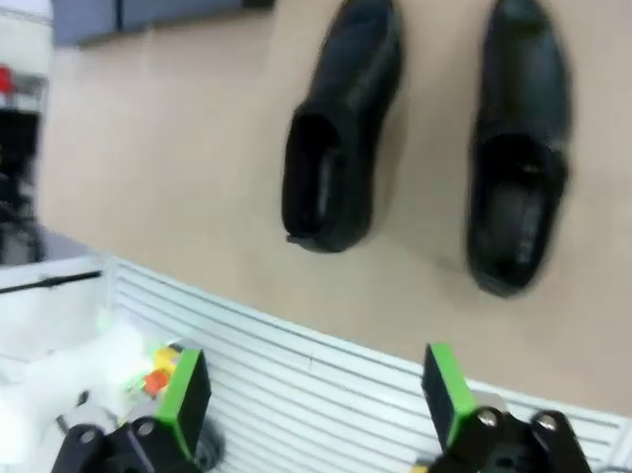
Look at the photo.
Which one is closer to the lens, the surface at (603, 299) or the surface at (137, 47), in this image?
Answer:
the surface at (603, 299)
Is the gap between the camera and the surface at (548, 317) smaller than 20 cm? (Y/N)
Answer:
N
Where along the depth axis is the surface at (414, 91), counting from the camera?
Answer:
36.7 cm
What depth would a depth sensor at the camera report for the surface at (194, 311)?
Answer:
70.3 cm
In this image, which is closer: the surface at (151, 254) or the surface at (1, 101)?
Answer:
the surface at (151, 254)
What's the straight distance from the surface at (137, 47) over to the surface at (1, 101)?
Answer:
153.7 cm
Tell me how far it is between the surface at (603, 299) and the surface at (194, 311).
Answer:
63.3 cm
